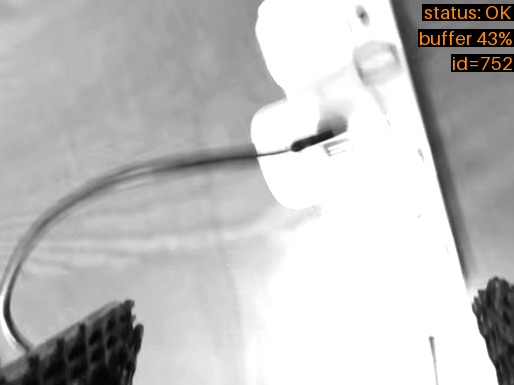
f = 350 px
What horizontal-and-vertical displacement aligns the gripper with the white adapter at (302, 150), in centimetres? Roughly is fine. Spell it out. right by zero centimetres, then up by two centimetres
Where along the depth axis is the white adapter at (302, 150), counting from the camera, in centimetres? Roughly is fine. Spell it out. sixteen centimetres
